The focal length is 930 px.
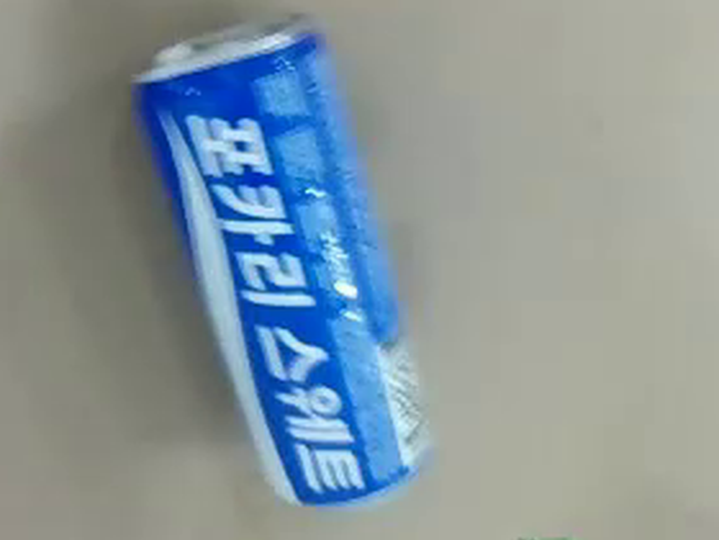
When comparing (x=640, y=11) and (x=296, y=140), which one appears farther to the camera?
(x=640, y=11)

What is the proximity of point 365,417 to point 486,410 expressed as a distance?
0.09 m

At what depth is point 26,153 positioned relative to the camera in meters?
0.25

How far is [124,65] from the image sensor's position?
0.26 metres

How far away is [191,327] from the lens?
28.3 centimetres

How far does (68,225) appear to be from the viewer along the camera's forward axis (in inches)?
10.29

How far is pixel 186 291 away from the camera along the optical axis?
0.28 m

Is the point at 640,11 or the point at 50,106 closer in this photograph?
the point at 50,106

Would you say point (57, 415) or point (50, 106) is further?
point (57, 415)

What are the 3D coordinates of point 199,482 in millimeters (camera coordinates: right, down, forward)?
(-52, 70, 298)

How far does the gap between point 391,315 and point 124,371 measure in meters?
0.09

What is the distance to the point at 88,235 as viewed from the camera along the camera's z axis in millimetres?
265

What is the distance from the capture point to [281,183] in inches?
8.90

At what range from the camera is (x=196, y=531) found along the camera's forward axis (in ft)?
0.99

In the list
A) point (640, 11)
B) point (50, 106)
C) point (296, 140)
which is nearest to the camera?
point (296, 140)

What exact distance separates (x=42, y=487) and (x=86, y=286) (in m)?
0.07

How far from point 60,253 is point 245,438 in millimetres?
87

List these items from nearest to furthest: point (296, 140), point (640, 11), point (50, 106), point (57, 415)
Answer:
point (296, 140), point (50, 106), point (57, 415), point (640, 11)

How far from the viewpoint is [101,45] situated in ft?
0.82

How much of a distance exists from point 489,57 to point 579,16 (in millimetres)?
37

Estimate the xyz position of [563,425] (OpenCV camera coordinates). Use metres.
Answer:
(0.077, 0.057, 0.341)

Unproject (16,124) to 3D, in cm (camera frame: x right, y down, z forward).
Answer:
(-9.6, -4.2, 24.9)

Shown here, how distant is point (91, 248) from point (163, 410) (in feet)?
0.19
